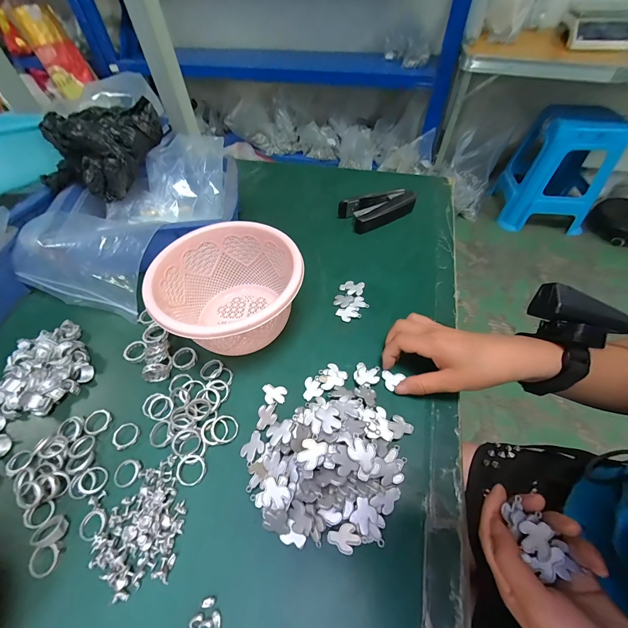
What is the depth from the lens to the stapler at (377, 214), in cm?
46.9
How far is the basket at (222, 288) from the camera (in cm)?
32.1
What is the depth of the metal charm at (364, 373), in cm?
30.6
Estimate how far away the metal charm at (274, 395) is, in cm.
30.0
